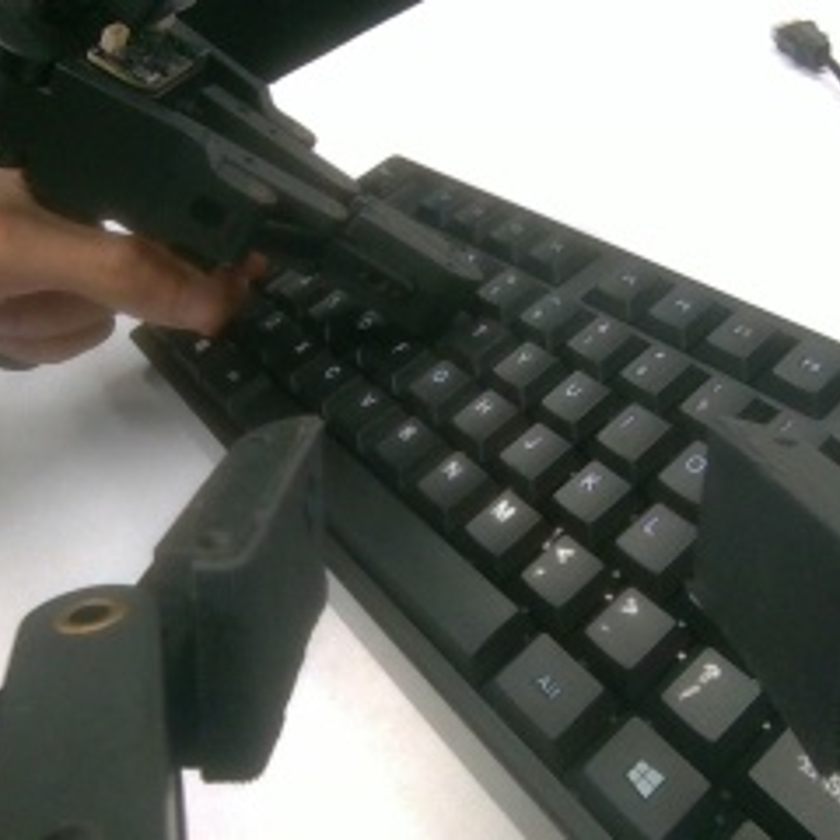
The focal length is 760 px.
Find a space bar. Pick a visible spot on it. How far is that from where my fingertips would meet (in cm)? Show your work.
Where the fingertips would meet: at (503, 464), depth ≈ 11.2 cm
Space bar: at (456, 607), depth ≈ 16.4 cm
Forward = object depth - fingertip depth = 16.4 - 11.2 = 5.2 cm
Right of the fingertips ≈ -0.6 cm
Down from the fingertips ≈ 3.4 cm
Total distance = √(forward² + right² + down²) = √(5.2² + (-0.6)² + 3.4²) = 6.2 cm
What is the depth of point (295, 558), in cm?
8.3
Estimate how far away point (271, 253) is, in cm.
20.3
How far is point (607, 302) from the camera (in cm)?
21.6
